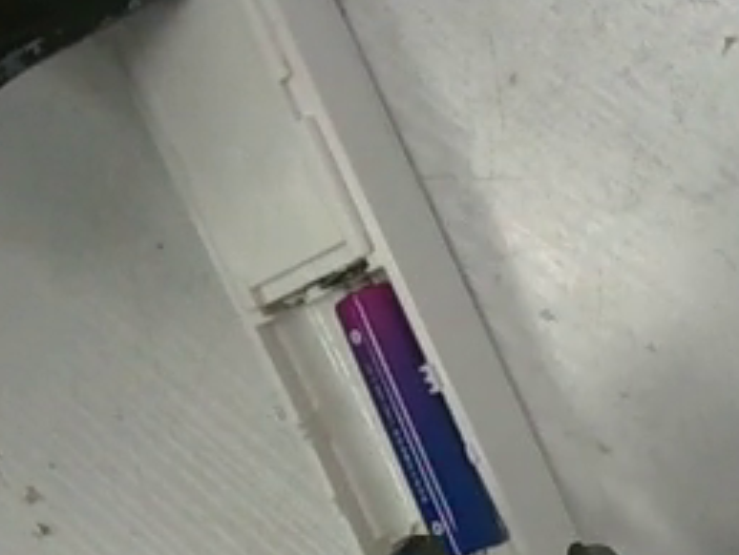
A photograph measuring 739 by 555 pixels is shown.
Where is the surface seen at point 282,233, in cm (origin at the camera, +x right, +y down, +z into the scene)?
(-1.3, -0.6, 17.8)

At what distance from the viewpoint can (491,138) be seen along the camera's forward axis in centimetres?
18.0

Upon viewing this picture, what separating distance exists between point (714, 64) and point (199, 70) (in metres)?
0.076

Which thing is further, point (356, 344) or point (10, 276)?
point (10, 276)

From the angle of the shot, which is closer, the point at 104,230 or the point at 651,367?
the point at 651,367

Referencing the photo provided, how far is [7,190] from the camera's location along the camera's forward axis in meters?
0.225

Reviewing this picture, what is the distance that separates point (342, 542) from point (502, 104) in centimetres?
8.4

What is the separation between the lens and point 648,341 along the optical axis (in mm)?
173

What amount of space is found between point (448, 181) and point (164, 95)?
4.5 centimetres

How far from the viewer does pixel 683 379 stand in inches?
6.75

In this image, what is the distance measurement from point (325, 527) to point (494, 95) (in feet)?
0.273

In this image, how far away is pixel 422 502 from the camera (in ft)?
0.565

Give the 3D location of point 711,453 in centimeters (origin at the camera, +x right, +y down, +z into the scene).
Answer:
(5.4, 2.7, 17.1)

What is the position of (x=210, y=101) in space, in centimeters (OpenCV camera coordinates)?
(-2.3, -2.6, 17.9)

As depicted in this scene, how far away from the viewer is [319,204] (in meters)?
0.173

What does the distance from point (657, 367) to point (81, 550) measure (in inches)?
4.98

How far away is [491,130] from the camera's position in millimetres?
179

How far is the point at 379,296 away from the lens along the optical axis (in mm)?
173

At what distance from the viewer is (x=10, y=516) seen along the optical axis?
24.0 cm

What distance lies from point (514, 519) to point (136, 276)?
8.6cm

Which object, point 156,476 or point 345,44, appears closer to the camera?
point 345,44
